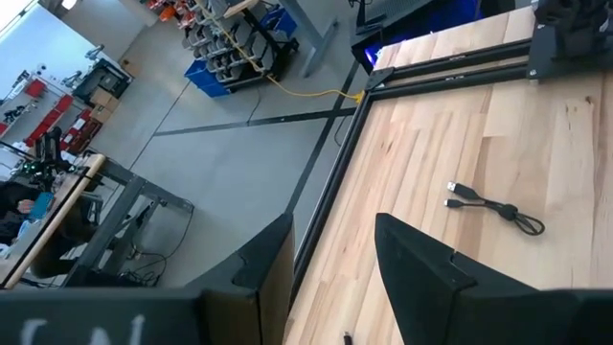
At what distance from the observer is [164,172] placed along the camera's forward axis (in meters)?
3.60

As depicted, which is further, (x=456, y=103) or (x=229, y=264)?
(x=456, y=103)

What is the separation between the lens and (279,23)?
3240 millimetres

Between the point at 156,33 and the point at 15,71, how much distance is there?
2.33m

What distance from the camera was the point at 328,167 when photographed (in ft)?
6.64

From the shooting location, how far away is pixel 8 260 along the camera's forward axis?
78.15 inches

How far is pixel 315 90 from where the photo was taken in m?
2.68

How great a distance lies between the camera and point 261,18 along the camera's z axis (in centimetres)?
306.7

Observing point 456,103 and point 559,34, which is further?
point 456,103

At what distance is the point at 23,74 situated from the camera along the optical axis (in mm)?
5006

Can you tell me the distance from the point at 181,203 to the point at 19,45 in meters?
4.75

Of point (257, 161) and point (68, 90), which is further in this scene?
point (68, 90)

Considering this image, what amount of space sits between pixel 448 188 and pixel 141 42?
284.21 inches

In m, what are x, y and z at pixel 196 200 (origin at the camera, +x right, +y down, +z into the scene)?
(-1.019, 0.232, 2.810)

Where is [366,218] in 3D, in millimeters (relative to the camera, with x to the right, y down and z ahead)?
(103, 77, 558)

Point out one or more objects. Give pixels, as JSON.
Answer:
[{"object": "USB cable", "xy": [493, 207]}]

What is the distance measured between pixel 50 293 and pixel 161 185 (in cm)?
377.7

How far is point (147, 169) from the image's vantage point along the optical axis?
3.98 metres
